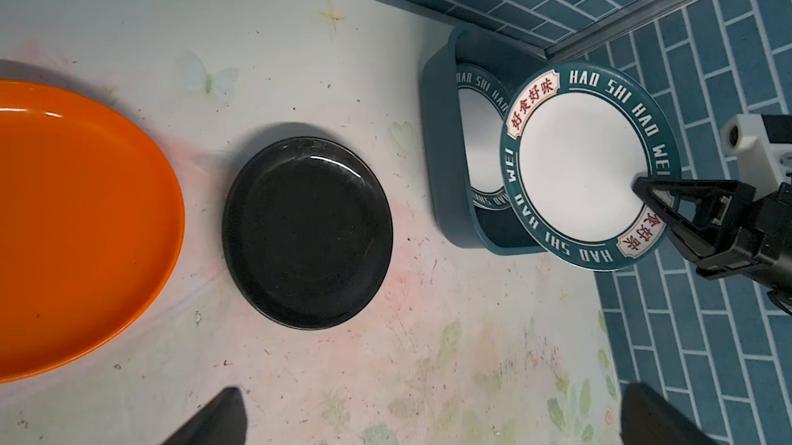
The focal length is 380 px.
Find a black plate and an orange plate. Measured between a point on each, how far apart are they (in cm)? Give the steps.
Black plate: at (307, 223), depth ≈ 32.8 cm
Orange plate: at (41, 201), depth ≈ 22.4 cm
Offset across the image ≈ 12.5 cm
Depth offset = 32.8 − 22.4 = 10.4 cm
Total distance = √(offset across the image² + depth offset²) = √(12.5² + 10.4²) = 16.3 cm
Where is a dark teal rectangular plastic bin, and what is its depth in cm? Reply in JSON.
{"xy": [474, 228], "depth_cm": 37.8}
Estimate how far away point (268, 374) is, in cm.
29.0
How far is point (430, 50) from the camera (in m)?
0.490
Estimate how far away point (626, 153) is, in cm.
35.9
